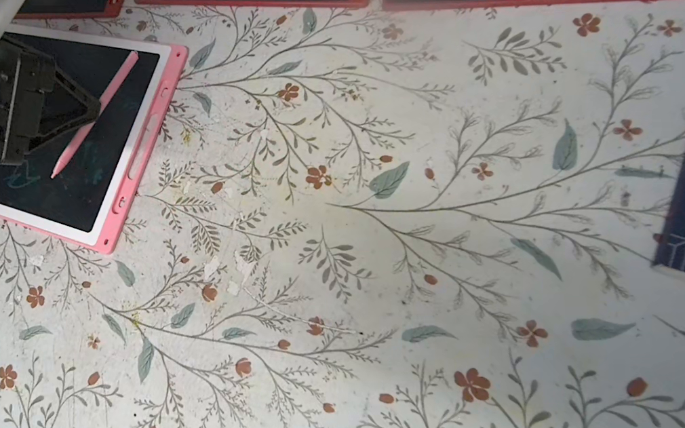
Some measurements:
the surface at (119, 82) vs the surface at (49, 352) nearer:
surface at (49, 352)
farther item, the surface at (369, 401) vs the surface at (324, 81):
surface at (324, 81)
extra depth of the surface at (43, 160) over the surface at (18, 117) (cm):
12.4
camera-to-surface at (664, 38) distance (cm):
37.4
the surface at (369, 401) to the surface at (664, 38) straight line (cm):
29.6
